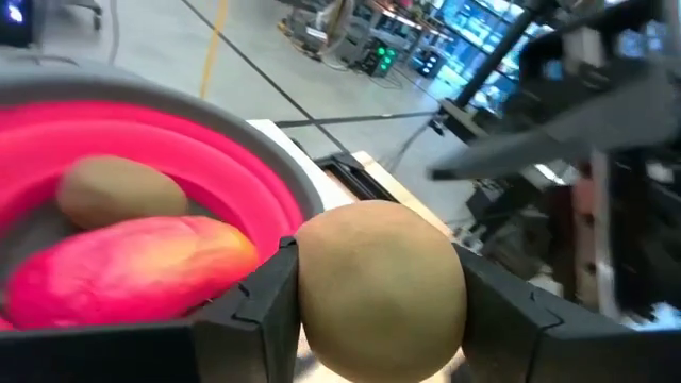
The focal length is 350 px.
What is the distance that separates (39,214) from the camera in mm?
207

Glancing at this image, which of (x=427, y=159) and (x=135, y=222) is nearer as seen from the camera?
(x=135, y=222)

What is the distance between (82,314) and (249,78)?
3.008 metres

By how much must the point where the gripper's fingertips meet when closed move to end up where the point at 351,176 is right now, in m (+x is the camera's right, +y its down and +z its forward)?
(0.007, -0.058, 0.605)

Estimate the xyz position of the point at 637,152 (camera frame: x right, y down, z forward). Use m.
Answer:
(0.112, -0.016, 0.130)

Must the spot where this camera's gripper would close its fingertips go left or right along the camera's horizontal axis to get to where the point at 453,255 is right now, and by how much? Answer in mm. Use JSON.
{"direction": "right", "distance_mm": 17}

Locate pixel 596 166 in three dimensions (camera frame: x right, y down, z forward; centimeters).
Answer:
(10.1, -1.1, 13.6)

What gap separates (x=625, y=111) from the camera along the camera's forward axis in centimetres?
11.3

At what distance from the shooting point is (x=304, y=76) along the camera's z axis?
355.9 cm

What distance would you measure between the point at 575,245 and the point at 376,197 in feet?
1.811

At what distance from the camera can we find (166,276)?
17.3cm

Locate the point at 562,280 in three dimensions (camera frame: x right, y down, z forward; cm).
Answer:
(10.3, 4.0, 16.0)

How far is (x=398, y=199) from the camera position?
2.503 feet

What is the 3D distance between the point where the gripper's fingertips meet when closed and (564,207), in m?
0.105

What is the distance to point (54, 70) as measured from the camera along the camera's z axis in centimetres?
20.0

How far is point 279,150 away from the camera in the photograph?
0.260 metres

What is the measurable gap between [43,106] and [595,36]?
282 mm

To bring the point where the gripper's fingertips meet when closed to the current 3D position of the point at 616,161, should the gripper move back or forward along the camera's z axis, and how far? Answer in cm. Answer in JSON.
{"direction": "forward", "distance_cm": 2.6}

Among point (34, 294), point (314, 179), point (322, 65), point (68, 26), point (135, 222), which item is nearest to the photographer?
point (34, 294)

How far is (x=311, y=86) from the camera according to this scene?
3.426 metres

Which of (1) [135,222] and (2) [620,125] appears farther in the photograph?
(1) [135,222]

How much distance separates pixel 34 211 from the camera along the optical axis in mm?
205

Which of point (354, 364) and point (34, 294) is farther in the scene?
point (34, 294)

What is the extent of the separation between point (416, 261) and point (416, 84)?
18.897 ft

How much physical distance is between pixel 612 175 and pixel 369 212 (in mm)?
111

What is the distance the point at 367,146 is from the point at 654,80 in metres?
2.941

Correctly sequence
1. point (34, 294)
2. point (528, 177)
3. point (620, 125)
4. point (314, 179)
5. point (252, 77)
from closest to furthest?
point (620, 125)
point (34, 294)
point (314, 179)
point (528, 177)
point (252, 77)
